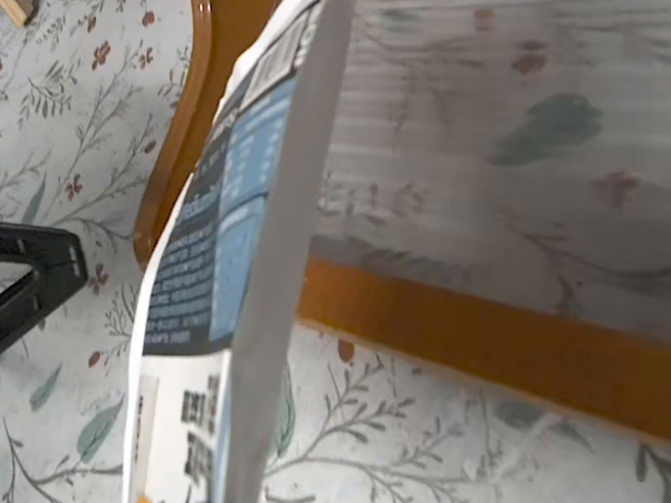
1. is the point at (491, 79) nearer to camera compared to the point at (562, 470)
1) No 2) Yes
1
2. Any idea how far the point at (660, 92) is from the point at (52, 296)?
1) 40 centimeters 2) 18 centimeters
2
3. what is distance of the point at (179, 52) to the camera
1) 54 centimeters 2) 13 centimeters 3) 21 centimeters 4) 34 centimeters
4
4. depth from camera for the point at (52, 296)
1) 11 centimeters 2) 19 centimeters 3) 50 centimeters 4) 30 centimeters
2
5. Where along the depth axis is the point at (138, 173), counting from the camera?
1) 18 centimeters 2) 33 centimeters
2
